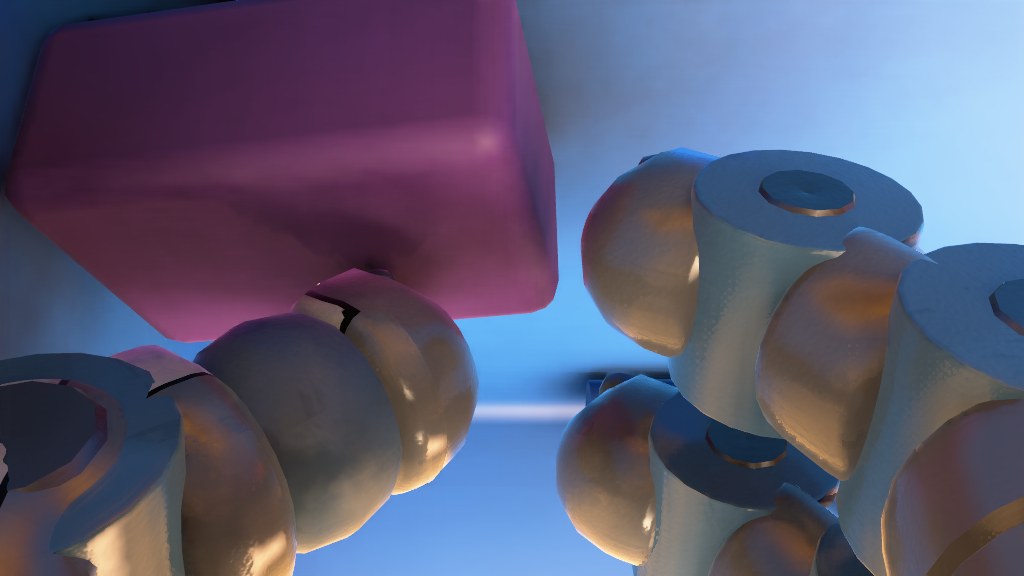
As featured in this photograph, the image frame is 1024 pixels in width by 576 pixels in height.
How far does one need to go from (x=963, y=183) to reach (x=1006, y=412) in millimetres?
94

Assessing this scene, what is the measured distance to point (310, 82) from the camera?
10.0 cm

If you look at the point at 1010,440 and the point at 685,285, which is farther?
the point at 685,285

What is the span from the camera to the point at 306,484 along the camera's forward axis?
0.088 meters

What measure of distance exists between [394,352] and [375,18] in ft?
0.117

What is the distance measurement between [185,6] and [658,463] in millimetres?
75

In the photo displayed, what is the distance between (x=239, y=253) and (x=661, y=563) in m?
0.059

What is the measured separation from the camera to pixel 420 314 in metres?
0.100

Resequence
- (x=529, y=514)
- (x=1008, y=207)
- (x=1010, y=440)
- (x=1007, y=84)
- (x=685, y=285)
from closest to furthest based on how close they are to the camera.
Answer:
(x=1010, y=440), (x=685, y=285), (x=1007, y=84), (x=1008, y=207), (x=529, y=514)

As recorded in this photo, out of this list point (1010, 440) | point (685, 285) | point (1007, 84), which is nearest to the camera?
point (1010, 440)

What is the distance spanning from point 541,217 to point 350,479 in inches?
1.51

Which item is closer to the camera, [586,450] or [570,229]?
[586,450]

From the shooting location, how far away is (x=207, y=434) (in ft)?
0.268

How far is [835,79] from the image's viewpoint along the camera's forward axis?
0.126 meters

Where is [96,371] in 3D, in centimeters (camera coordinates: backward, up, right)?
(-8.5, -0.7, -3.7)

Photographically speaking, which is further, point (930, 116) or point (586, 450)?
point (930, 116)

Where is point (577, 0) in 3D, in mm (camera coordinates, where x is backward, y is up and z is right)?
(-113, 34, 8)

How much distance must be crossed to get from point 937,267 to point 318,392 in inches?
2.15

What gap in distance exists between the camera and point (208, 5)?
0.356ft

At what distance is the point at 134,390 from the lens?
0.083 meters

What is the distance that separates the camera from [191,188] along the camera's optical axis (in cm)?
9.9

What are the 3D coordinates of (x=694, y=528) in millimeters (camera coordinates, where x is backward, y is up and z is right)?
(-103, -26, 19)

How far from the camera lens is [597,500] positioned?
0.110 meters
